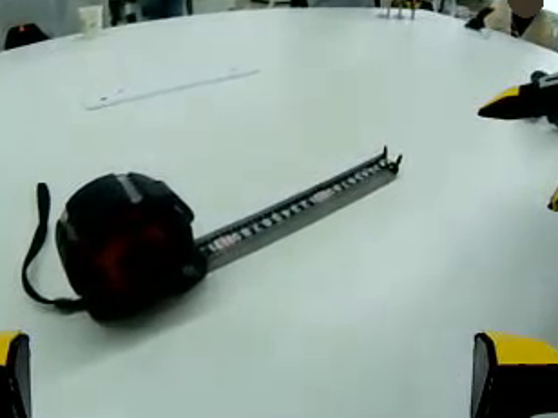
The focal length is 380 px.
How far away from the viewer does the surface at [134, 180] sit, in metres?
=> 0.212 metres.
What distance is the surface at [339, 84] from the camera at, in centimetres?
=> 63.2 centimetres.
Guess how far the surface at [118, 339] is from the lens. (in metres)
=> 0.224 metres.
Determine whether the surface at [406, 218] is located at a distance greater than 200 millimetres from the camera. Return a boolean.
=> True
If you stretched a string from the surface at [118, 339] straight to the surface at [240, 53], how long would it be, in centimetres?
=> 67.2 centimetres.
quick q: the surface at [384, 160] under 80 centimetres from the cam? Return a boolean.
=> True
